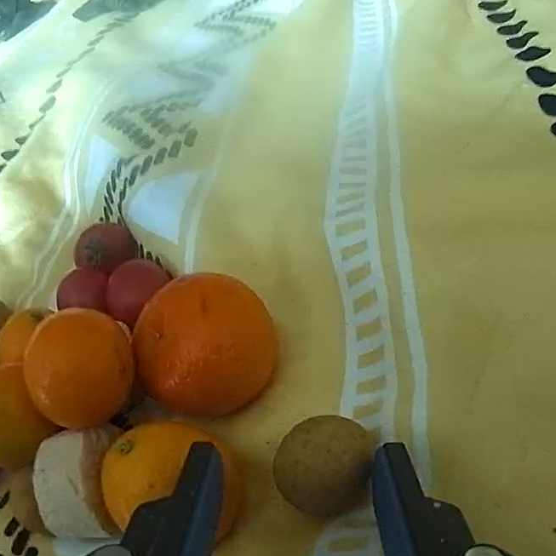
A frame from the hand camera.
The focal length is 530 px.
How far into the scene is the big orange at pixel (207, 357), counting from the camera? Report lengths in cm. Reply in plain English.
Answer:
13.9 cm from the camera.
What's the actual width across the big orange at pixel (207, 357)? Report lengths in cm. Reply in plain English.
Answer:
Best guess: 4.2 cm.
what is distance of the lone brown longan at pixel (320, 462) to the camera
Report lengths in cm. Reply in plain English.
Answer:
About 12.0 cm from the camera.
Determine the distance from the big orange at pixel (207, 357) to the lone brown longan at pixel (320, 462). Report lengths in cm. Reply in plain English.
Answer:
roughly 4.2 cm
